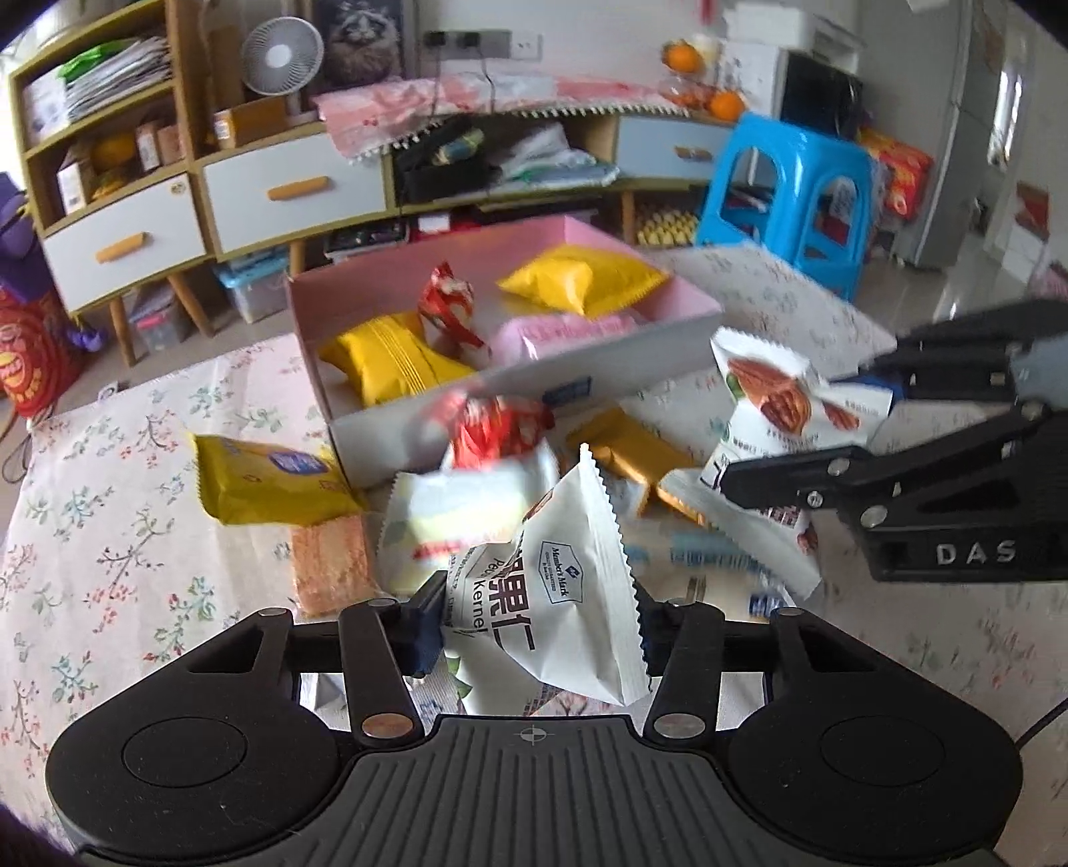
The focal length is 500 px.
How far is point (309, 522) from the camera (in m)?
0.207
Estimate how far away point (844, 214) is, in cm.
136.2
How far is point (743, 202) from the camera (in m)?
1.287
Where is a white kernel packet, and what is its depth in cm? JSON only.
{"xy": [539, 609], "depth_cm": 11.5}
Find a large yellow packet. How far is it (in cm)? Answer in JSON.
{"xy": [384, 359], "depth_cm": 24.9}
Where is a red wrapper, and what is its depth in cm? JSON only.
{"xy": [494, 429], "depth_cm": 22.1}
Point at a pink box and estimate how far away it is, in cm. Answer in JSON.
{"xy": [391, 437], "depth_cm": 23.2}
